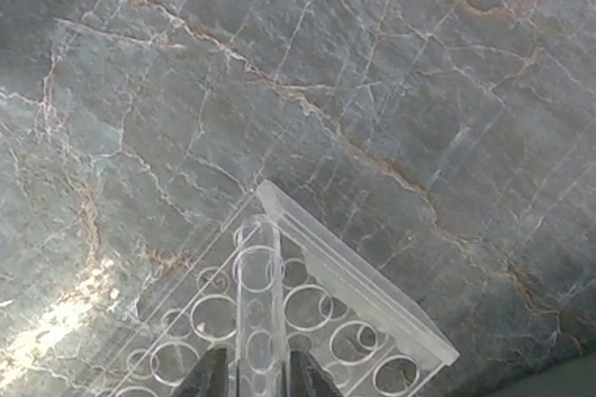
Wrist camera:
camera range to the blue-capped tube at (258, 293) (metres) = 0.159
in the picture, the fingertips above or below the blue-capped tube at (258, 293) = below
